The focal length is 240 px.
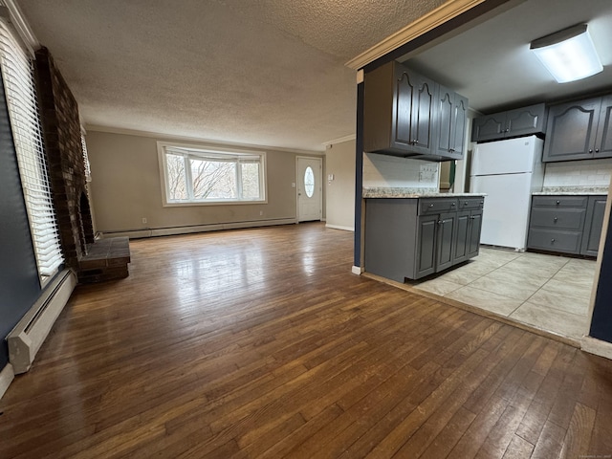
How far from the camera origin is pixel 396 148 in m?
2.44

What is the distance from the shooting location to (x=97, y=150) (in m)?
4.78

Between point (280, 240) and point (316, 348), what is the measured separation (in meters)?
3.54

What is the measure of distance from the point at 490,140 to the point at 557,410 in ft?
13.6

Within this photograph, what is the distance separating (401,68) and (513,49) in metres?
1.05

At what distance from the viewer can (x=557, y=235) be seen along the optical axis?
3.51 metres

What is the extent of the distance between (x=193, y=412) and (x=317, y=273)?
6.51ft

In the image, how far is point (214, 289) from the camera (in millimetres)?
2490

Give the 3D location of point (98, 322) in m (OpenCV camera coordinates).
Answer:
(-1.60, 0.72, 1.86)

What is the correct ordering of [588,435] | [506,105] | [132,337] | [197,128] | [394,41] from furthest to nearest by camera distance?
[197,128] > [506,105] > [394,41] > [132,337] > [588,435]

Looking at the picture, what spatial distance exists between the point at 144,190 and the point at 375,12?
536cm

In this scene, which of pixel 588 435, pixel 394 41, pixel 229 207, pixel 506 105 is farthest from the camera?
pixel 229 207

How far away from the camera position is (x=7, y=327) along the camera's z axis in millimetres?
1296

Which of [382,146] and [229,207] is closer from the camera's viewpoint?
[382,146]

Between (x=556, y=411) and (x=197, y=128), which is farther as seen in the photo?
(x=197, y=128)

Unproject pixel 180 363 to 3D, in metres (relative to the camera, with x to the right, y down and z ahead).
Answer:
(-0.73, 0.78, 1.39)

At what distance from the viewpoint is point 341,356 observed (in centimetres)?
144

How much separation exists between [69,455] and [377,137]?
2.84 metres

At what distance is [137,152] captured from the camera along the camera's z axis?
5.13 m

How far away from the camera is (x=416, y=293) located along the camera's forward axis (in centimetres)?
232

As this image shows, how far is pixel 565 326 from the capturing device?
5.57ft

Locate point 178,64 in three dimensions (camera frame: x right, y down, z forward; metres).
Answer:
(-1.34, -1.73, 2.53)

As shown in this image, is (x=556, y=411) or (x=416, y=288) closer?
(x=556, y=411)
